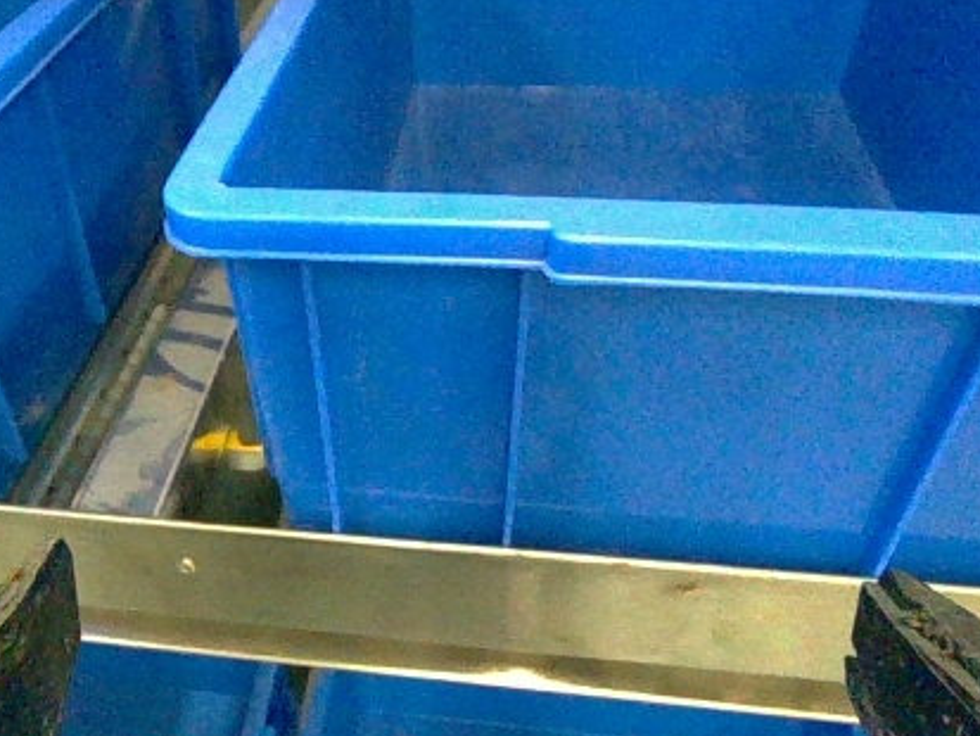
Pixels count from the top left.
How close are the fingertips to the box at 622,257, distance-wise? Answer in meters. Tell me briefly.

Distance from the fingertips to the box at 622,257: 0.171m.

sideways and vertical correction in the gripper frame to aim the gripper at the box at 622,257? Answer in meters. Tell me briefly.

Move the gripper 0.055m to the right and 0.027m down.

